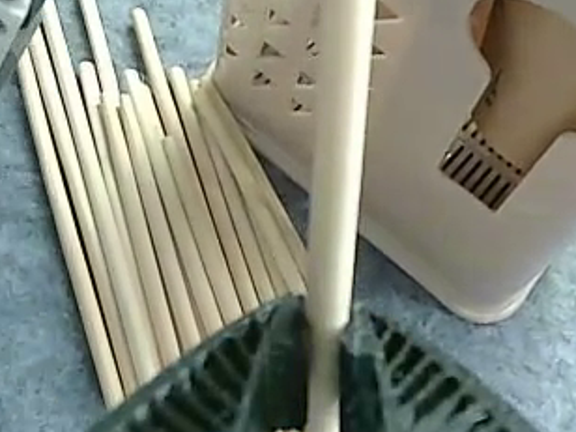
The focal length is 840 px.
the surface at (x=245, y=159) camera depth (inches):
11.8
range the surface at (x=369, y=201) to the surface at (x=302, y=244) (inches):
1.1
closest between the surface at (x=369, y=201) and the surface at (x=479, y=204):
surface at (x=479, y=204)
